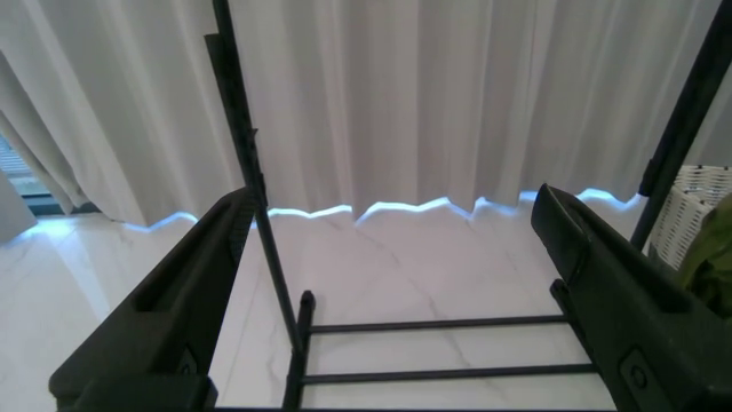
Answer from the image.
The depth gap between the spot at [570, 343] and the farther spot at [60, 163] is 0.422 m.
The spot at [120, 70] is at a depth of 1.180 m.
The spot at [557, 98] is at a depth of 1.236 m.
